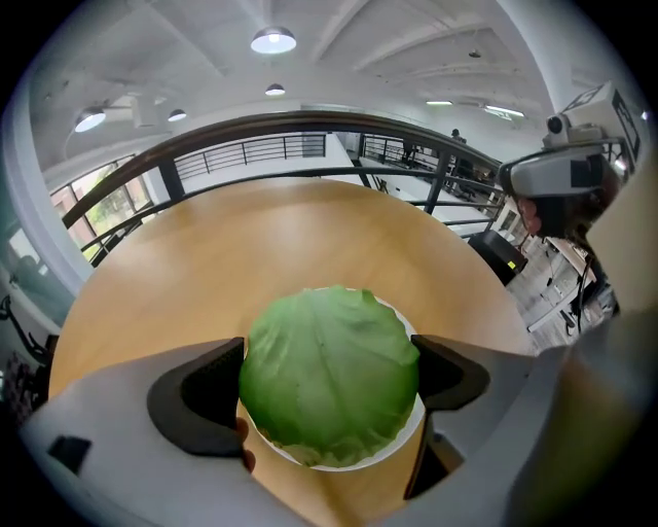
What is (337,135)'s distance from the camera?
4.926 metres

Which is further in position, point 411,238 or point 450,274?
point 411,238

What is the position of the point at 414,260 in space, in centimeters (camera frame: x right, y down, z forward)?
(12.4, -0.3, 20.7)

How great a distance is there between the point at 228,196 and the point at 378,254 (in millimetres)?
467

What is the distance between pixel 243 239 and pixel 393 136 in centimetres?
73.0

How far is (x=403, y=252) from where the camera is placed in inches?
8.67

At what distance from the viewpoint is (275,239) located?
0.239 metres

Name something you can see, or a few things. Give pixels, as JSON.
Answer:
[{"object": "small white dish", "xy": [411, 423]}, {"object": "cabbage", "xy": [331, 374]}]

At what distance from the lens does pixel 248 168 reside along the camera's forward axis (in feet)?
15.601

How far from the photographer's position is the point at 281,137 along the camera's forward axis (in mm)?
4390

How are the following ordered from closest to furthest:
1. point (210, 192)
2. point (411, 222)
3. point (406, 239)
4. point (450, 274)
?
point (450, 274) < point (406, 239) < point (411, 222) < point (210, 192)

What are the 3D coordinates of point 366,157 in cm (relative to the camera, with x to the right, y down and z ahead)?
(154.3, -429.7, 556.8)

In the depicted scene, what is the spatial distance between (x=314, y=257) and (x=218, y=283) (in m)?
0.130

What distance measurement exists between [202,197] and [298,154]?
237.94 inches

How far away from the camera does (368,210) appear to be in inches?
12.56

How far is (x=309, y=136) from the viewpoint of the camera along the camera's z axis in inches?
182.05

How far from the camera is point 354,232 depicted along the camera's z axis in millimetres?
257

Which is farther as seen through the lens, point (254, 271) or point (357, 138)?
point (357, 138)
